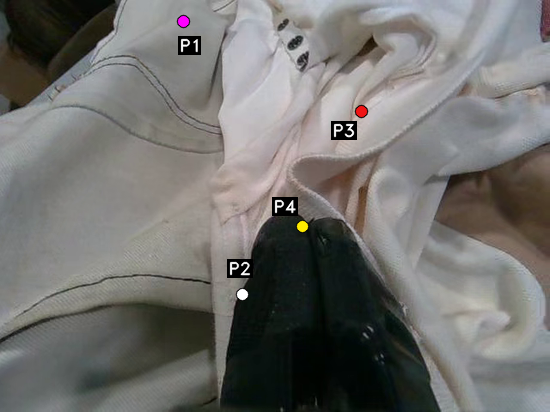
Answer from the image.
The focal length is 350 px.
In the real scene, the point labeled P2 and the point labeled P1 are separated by 19 cm, point to point.
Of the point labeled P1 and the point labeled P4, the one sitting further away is the point labeled P1.
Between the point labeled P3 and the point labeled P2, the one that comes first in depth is the point labeled P2.
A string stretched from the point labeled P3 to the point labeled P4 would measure 6 cm.
